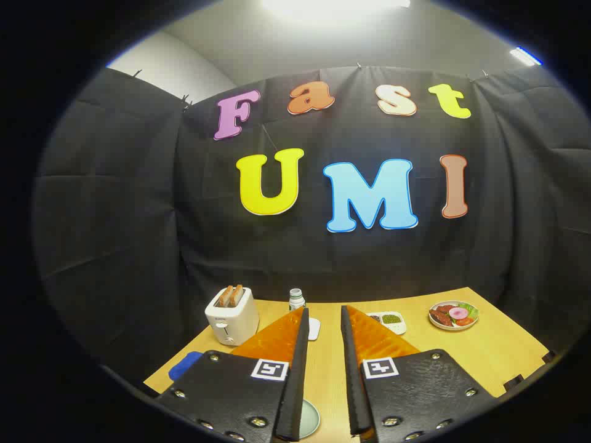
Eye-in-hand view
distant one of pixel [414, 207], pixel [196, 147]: Pixel [196, 147].
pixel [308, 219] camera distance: 85.6 cm.
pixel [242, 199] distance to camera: 92.1 cm.
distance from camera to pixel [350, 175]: 80.6 cm.
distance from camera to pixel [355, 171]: 80.1 cm.
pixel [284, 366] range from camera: 6.5 cm.
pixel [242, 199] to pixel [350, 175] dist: 50.2 cm.
